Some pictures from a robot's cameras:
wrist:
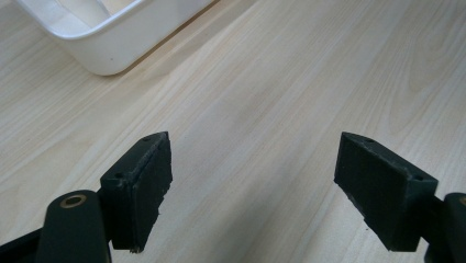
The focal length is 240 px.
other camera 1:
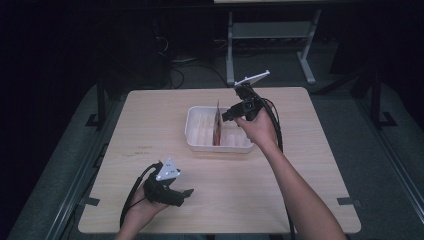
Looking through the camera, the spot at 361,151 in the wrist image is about three inches away.
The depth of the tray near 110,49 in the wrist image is seven inches.
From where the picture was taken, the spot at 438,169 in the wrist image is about six inches away.
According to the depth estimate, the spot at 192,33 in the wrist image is nine inches from the camera.
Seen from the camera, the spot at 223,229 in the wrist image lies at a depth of six inches.
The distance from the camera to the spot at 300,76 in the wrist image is eight inches.
